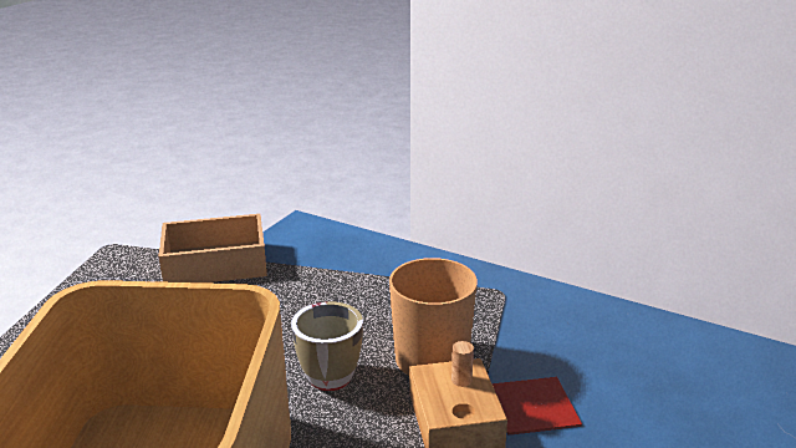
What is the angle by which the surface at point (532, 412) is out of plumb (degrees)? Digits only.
90
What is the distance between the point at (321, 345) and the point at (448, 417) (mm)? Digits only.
107
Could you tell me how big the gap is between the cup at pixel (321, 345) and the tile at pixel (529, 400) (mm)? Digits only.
103
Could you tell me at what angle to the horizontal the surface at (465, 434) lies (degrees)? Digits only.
90
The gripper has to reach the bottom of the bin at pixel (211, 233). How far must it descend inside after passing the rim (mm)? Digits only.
29
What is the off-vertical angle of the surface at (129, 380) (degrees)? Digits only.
0
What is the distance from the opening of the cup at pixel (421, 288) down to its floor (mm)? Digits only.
69
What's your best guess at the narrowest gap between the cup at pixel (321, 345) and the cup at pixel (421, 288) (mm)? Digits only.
25
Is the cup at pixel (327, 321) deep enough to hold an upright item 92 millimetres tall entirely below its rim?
no
